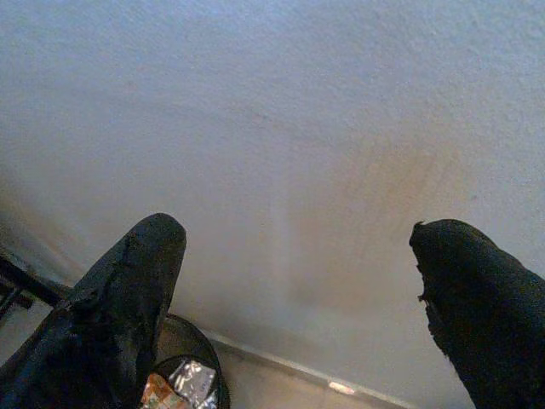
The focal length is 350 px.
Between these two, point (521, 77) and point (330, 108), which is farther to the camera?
point (330, 108)

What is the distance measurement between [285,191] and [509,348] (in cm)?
20.3

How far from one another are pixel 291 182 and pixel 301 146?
3.8cm

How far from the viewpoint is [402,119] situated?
6.99 inches

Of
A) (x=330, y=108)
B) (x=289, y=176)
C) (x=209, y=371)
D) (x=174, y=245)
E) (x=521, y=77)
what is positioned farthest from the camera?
(x=209, y=371)

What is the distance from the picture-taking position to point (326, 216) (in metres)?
0.271

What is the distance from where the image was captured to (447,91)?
158 millimetres

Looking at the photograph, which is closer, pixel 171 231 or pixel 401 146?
pixel 171 231

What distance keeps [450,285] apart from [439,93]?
0.111 m

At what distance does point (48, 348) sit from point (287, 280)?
34.5 cm

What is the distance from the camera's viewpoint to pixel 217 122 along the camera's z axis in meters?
0.224

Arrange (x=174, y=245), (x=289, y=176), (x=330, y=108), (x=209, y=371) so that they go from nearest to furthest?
(x=174, y=245) → (x=330, y=108) → (x=289, y=176) → (x=209, y=371)

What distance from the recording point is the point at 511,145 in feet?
0.558

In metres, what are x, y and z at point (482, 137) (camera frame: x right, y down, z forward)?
(0.105, -0.032, 0.172)

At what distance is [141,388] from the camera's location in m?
0.069

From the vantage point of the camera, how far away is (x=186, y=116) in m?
0.228

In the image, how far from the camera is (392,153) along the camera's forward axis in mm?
198

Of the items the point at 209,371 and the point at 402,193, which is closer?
the point at 402,193

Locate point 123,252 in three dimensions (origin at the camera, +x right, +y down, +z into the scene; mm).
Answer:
(-32, 11, 75)

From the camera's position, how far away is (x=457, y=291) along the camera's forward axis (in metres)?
0.080

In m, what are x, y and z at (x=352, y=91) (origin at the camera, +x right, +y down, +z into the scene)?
(0.040, -0.055, 0.174)

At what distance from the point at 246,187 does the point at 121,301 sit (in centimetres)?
20.9

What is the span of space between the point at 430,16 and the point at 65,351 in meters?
0.159
